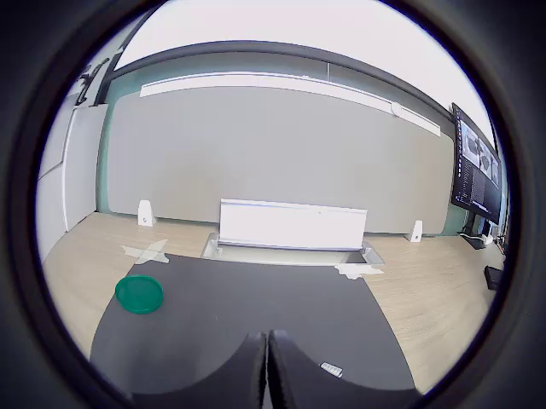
I need to know if the green lid near (138, 292) is closer than 10 centimeters to the camera. Return a boolean.

False

I wonder if the surface at (225, 216) is further away from the camera than the surface at (158, 371). Return a boolean.

True

Compute the depth of the surface at (241, 262) in camera coordinates.

40 centimeters.

